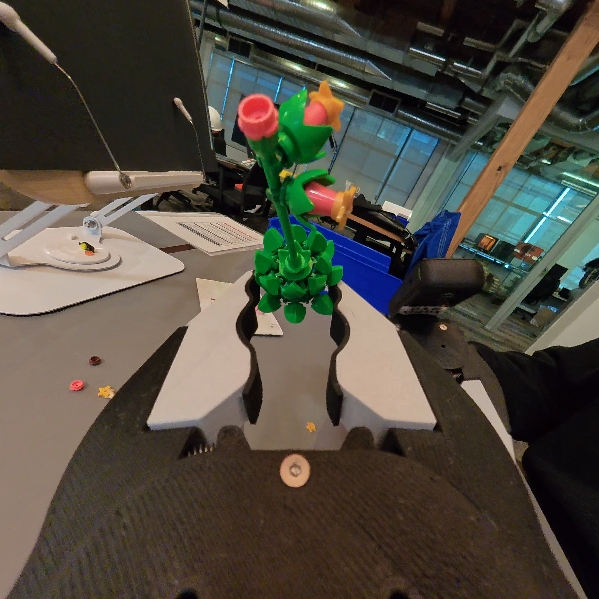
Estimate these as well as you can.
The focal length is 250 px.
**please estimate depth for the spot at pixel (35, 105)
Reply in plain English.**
Looks like 14.7 centimetres.

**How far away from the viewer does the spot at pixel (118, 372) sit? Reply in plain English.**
I'd estimate 21.3 centimetres.

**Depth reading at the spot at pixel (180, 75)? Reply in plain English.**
Maybe 33.6 centimetres.

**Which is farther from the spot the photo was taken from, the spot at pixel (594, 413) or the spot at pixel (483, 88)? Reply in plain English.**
My answer is the spot at pixel (483, 88).

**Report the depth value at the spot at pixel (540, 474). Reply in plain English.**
Approximately 29.8 centimetres.

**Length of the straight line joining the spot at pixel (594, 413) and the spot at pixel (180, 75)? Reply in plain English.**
Best guess: 64.6 centimetres.

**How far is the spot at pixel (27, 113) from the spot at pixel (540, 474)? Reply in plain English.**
Roughly 56.1 centimetres.

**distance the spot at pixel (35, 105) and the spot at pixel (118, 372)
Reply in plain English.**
I'd say 18.7 centimetres.

